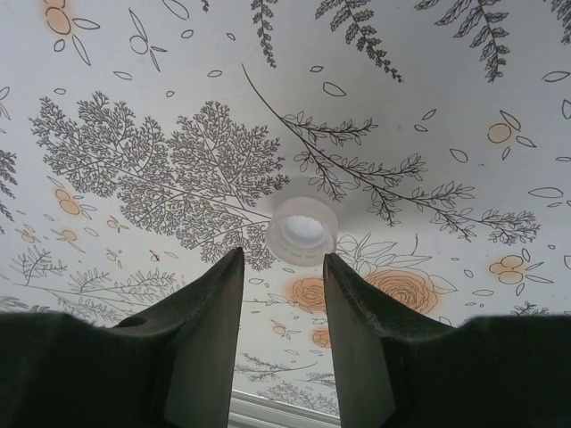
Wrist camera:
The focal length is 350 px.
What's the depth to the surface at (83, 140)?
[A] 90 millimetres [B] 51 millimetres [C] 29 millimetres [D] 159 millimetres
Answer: [D]
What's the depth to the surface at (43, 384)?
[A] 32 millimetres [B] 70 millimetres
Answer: [A]
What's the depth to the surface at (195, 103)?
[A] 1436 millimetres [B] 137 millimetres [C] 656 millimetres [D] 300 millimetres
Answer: [B]
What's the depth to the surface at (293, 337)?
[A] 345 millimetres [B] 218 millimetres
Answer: [B]
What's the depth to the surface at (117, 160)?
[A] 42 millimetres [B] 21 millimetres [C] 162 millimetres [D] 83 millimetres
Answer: [C]
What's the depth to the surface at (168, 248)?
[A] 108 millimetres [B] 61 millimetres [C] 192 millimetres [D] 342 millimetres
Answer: [C]
